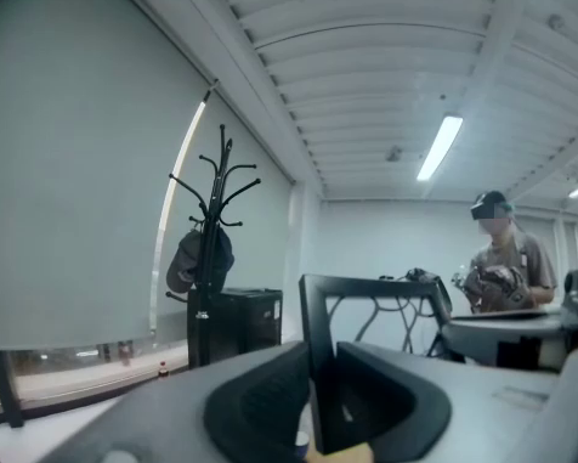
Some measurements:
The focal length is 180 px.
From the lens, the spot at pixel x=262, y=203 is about 188 centimetres away.
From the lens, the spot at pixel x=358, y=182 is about 292 centimetres away.
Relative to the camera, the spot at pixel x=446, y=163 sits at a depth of 192 centimetres.
